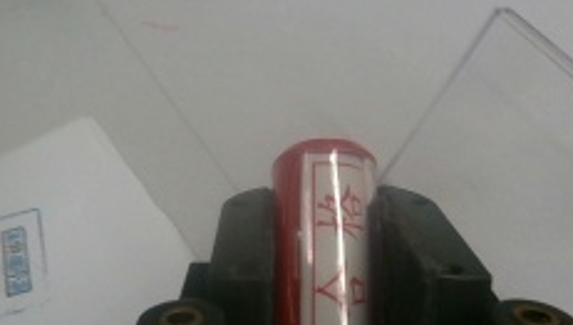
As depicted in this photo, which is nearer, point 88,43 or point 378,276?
point 378,276

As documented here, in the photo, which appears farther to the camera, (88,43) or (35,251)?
(88,43)

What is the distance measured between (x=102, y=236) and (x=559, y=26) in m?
0.25

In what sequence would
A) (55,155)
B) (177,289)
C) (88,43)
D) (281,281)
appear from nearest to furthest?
(281,281) < (177,289) < (55,155) < (88,43)

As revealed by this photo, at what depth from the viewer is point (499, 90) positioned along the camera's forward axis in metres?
0.27

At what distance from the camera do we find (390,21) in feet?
0.96

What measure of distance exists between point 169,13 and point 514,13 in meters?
0.18

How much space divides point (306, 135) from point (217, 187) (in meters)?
0.05

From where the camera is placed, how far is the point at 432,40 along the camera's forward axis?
0.28m

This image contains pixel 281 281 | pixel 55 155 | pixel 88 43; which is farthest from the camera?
pixel 88 43

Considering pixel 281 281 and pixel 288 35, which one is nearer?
pixel 281 281

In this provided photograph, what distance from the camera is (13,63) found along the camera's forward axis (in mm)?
272

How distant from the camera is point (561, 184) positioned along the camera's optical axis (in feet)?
0.78

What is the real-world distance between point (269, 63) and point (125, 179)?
0.09m

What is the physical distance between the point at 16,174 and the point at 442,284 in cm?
21.5

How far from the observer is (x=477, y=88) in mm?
267

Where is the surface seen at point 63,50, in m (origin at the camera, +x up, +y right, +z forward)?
(0.056, -0.114, 0.277)

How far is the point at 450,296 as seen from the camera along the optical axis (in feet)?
0.24

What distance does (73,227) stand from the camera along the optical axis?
221 millimetres

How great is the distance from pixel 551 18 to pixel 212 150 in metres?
0.20

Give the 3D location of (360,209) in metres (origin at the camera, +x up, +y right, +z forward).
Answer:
(-0.008, 0.013, 0.093)

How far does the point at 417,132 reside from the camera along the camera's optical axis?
0.25 m

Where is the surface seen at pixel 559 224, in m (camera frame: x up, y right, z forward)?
(-0.026, 0.115, 0.226)
